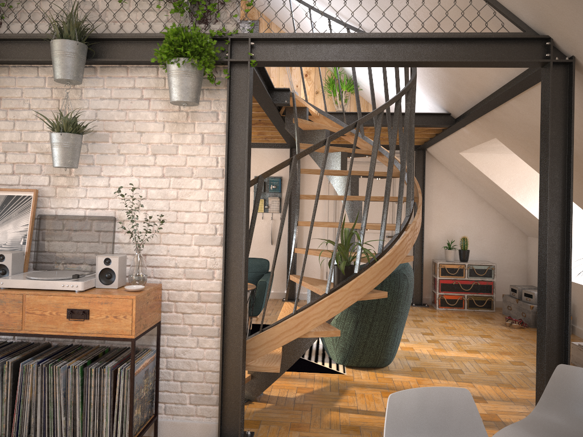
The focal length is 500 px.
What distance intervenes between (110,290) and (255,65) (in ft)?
5.20

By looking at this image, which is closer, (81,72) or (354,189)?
(81,72)

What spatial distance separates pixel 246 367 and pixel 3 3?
2823 millimetres

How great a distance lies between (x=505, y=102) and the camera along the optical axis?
4.15 metres

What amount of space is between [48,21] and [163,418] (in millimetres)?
2661

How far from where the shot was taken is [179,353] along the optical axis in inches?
125

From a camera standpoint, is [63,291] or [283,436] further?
[283,436]

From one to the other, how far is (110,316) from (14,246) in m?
0.93

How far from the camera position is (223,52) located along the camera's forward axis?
315cm

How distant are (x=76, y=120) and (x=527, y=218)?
5.80 metres

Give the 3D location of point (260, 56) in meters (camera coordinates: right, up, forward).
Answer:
(-0.19, 0.88, 3.13)

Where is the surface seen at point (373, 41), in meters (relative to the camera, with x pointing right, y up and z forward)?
(0.50, 0.95, 3.08)

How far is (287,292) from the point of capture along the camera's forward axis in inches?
168

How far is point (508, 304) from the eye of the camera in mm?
6993

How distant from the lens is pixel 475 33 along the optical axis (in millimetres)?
3032

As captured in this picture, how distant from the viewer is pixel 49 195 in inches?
128

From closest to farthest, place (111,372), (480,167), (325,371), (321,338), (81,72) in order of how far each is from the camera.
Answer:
(111,372)
(81,72)
(325,371)
(321,338)
(480,167)

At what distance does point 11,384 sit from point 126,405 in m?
0.67

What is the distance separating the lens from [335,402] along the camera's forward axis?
12.5 ft

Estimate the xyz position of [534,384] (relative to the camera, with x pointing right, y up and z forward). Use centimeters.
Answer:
(206, -159, 428)

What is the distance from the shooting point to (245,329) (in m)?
3.15

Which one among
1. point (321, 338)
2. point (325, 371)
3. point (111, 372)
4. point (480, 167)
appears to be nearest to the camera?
point (111, 372)
